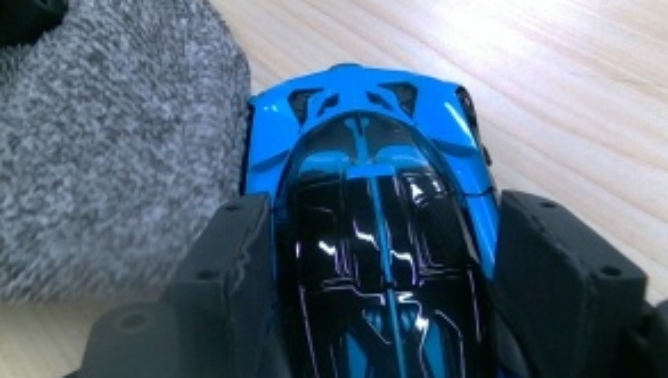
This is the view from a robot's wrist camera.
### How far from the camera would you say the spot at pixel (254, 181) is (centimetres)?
11.0 cm

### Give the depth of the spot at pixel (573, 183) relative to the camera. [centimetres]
14.9 cm

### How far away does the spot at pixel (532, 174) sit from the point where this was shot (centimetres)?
15.3 cm

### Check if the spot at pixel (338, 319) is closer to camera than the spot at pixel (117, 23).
yes

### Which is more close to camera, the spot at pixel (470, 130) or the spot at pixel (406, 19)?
the spot at pixel (470, 130)

